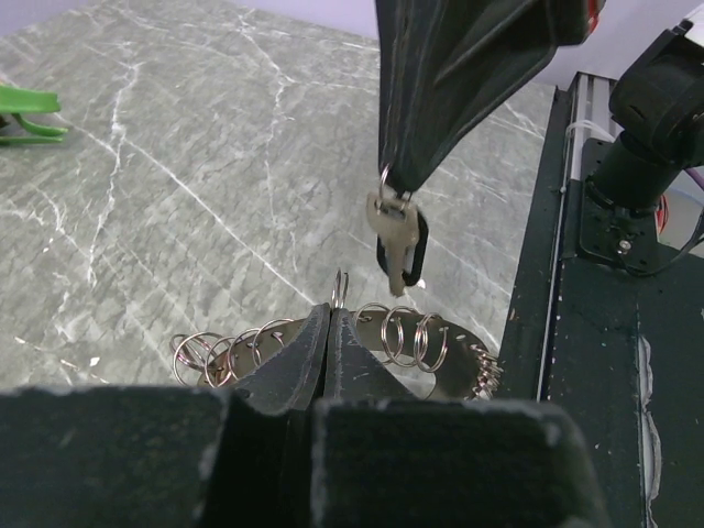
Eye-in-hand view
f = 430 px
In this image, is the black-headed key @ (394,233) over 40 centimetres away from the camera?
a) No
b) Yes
a
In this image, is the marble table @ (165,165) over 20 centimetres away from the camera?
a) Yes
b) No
a
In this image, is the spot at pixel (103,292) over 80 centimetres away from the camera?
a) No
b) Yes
a
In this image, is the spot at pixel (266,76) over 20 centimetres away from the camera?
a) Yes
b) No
a
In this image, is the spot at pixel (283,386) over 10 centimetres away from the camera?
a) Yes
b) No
b
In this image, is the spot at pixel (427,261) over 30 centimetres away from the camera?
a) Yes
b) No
a
